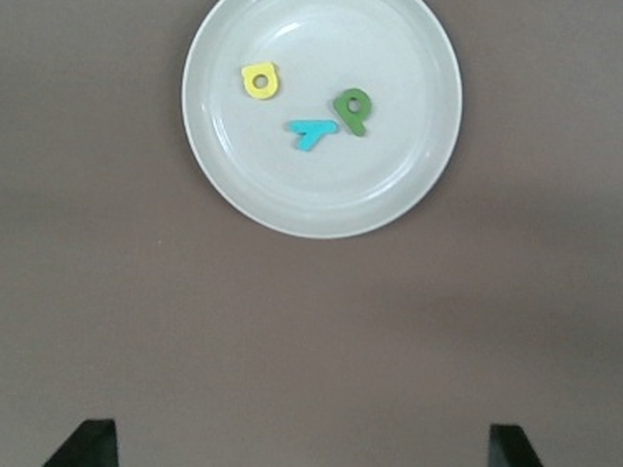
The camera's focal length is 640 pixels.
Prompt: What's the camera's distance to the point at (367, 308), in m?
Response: ~0.521 metres.

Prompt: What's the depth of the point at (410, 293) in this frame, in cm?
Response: ~51.5 centimetres.

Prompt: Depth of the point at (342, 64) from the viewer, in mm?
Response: ~458 millimetres.

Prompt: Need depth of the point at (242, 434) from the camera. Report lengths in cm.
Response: ~56.6 centimetres.

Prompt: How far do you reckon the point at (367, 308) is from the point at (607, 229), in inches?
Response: ~7.9 inches.

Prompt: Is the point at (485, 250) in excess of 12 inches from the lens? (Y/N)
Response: Y.

